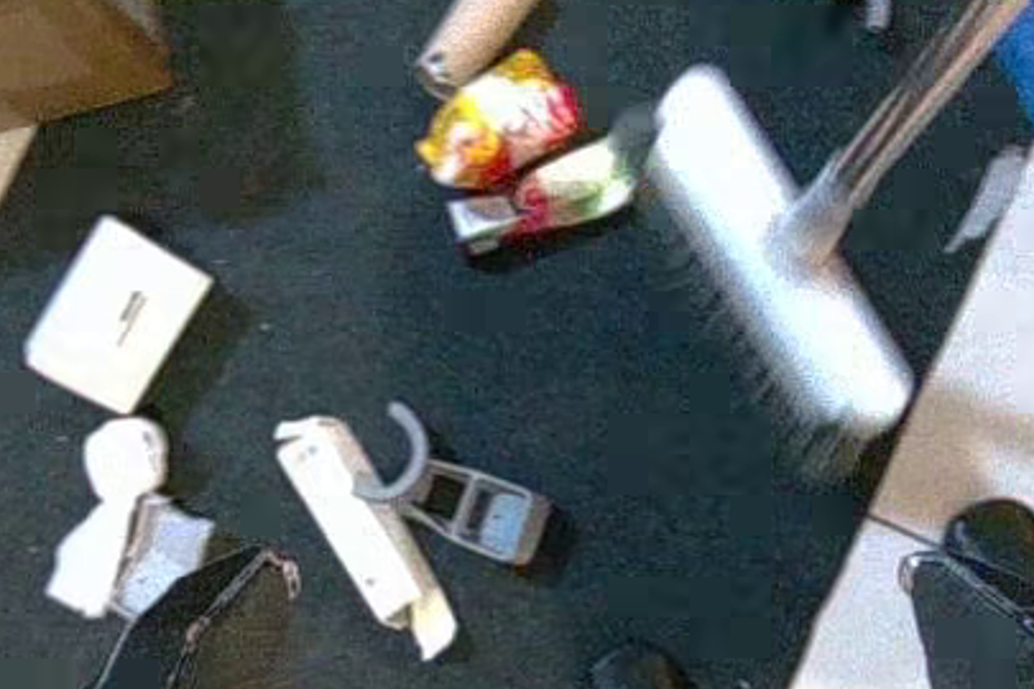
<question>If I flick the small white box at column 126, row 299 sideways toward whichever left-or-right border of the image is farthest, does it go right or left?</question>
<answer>right</answer>
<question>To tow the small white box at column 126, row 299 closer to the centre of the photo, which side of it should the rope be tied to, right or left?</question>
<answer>right</answer>
